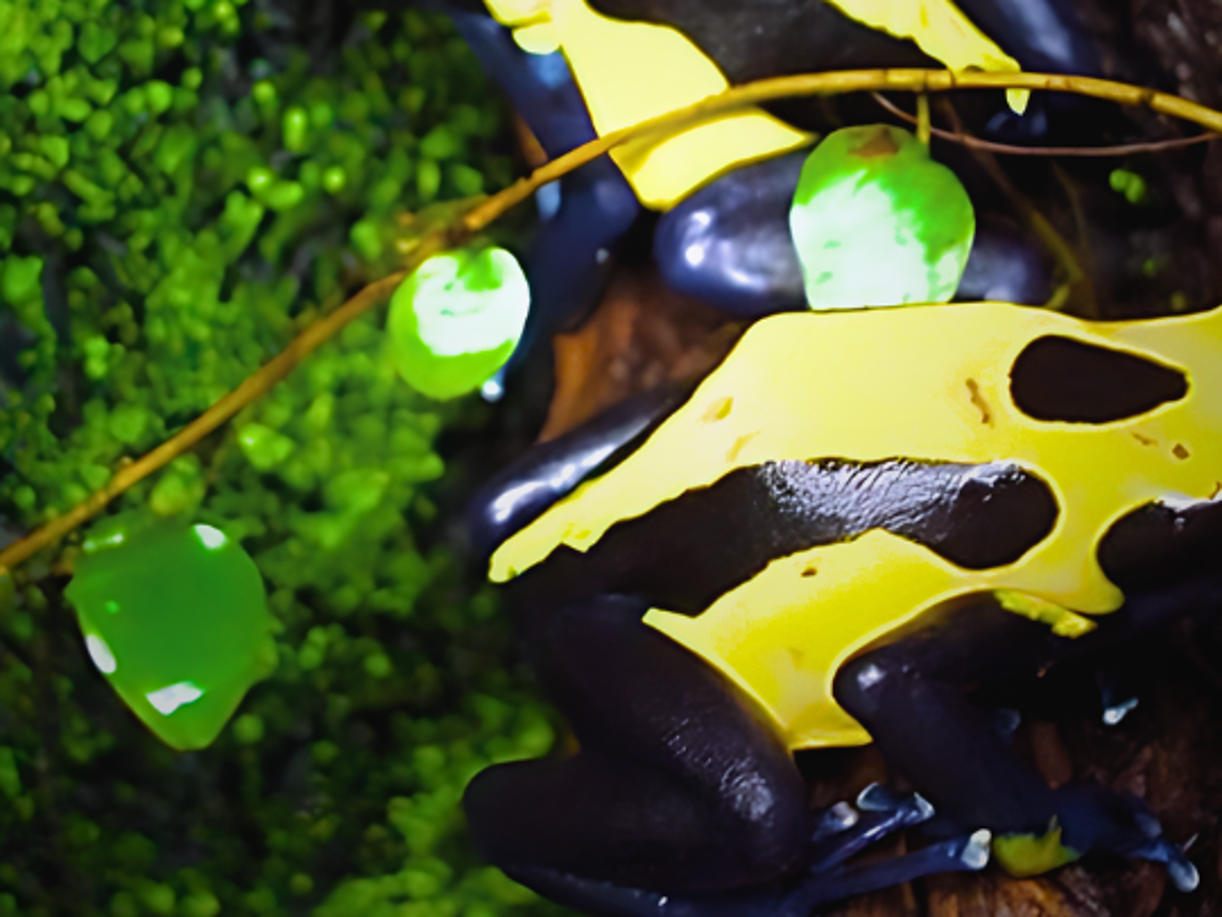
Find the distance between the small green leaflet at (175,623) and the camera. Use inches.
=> Roughly 3.3in.
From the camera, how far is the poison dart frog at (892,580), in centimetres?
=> The camera is 8.5cm from the poison dart frog at (892,580).
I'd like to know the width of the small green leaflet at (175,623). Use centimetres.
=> That'd be about 0.9cm.
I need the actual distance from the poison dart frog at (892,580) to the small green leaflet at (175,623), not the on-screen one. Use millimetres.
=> Close to 34mm.
